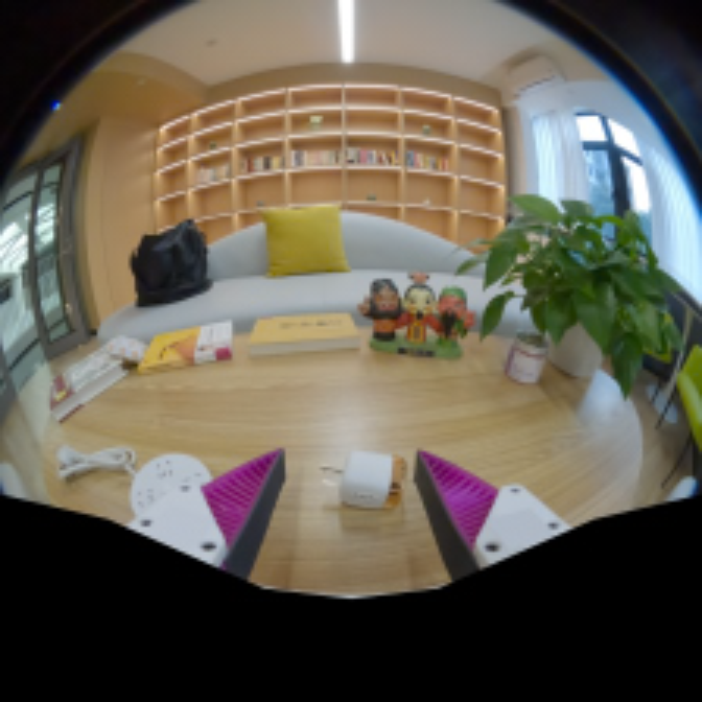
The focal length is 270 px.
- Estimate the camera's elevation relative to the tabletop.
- 235 millimeters.
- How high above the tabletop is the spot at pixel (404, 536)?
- 0 millimeters.
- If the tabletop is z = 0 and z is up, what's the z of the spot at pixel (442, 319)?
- 64 millimeters.
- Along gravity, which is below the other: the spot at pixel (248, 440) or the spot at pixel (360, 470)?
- The spot at pixel (248, 440).
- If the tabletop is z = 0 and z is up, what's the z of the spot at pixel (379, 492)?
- 43 millimeters.
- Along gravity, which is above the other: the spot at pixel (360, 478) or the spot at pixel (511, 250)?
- The spot at pixel (511, 250).
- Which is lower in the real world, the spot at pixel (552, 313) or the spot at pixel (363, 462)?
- The spot at pixel (363, 462).
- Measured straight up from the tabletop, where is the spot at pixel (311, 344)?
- 15 millimeters.
